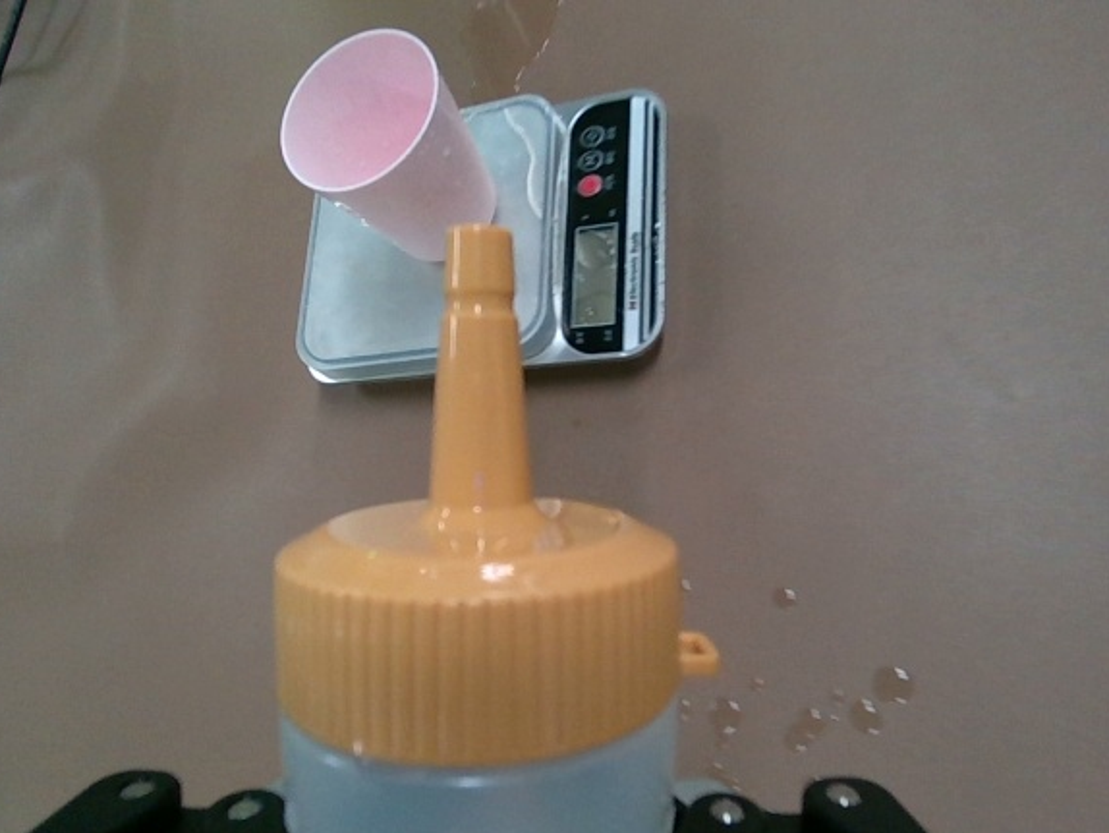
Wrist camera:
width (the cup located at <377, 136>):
2.8 in
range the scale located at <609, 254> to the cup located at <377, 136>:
4.8 in
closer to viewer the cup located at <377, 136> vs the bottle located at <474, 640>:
the bottle
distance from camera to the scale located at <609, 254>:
14.6 in
